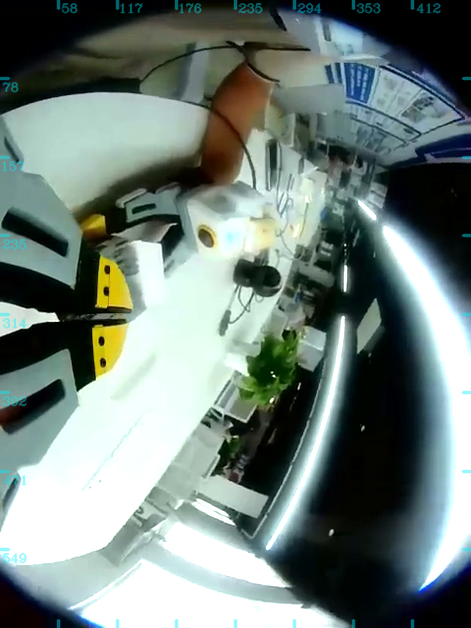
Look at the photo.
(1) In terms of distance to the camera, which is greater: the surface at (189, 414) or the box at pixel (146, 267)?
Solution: surface at (189, 414)
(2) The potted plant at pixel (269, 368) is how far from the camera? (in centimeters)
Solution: 81.6
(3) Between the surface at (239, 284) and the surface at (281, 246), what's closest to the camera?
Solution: surface at (239, 284)
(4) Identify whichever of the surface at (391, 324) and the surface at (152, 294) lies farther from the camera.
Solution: surface at (391, 324)
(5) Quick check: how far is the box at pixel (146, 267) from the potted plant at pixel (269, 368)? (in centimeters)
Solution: 72.2
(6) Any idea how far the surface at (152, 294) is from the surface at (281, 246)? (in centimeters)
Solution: 97.1
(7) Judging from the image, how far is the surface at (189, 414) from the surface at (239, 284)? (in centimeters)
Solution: 55.0
